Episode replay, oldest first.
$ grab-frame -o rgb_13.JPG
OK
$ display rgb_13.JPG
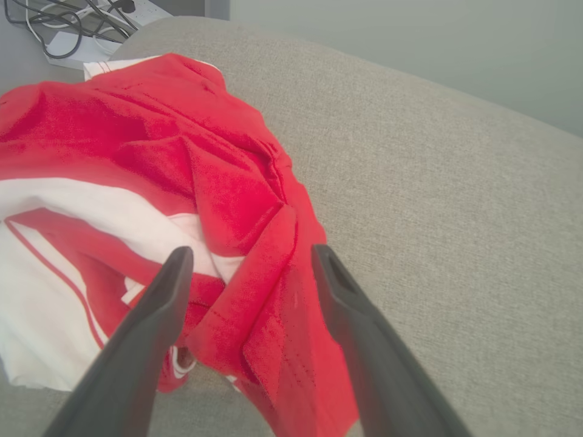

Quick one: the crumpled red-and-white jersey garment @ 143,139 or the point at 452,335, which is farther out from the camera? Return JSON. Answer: {"estimate": "point at 452,335"}
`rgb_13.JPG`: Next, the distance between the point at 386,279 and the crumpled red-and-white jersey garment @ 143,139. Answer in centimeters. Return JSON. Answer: {"estimate_cm": 18.8}
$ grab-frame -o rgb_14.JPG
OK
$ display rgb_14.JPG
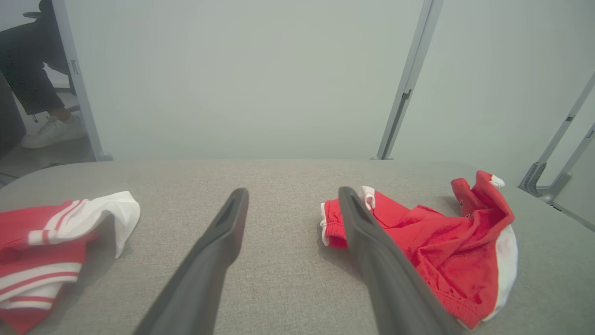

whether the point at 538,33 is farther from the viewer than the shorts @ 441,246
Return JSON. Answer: {"estimate": true}
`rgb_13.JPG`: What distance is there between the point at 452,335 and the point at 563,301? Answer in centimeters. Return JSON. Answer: {"estimate_cm": 11.1}
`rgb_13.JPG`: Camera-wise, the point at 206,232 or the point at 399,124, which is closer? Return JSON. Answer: {"estimate": "point at 206,232"}
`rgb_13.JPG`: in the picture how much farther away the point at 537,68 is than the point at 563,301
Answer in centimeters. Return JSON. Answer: {"estimate_cm": 34.5}
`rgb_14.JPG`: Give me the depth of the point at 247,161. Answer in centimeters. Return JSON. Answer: {"estimate_cm": 47.4}
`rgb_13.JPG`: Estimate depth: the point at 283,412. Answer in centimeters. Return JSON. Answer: {"estimate_cm": 10.1}
